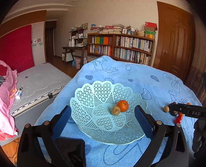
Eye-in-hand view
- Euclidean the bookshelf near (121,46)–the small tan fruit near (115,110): 61 inches
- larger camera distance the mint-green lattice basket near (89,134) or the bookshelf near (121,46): the bookshelf
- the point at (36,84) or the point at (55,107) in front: the point at (55,107)
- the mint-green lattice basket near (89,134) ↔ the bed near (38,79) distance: 55 inches
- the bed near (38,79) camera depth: 40 inches
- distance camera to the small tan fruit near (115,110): 8 inches
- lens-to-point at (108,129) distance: 7 inches
